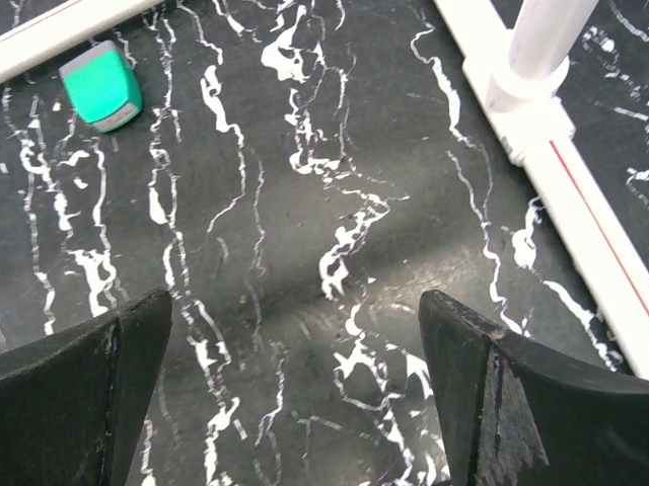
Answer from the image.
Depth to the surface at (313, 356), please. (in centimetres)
24.7 cm
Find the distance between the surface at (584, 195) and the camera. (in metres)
0.217 m
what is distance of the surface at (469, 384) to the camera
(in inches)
4.1 in
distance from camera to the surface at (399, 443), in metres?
0.230 m
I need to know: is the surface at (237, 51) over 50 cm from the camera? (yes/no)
no
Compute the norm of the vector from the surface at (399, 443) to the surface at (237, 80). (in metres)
0.245 m
